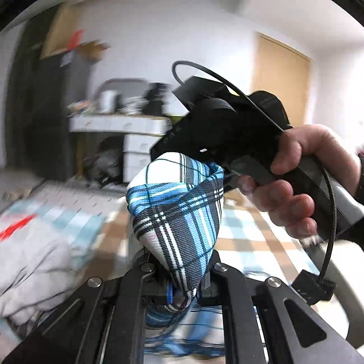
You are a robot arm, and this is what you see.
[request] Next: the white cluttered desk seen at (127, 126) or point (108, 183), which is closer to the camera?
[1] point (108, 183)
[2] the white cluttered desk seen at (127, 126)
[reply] 2
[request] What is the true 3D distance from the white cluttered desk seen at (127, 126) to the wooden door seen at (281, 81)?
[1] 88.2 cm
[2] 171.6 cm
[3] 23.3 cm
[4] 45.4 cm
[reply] 2
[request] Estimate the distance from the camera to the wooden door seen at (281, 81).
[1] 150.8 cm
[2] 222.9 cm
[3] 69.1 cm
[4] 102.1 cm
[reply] 1
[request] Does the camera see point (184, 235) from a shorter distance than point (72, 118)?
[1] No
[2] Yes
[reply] 2
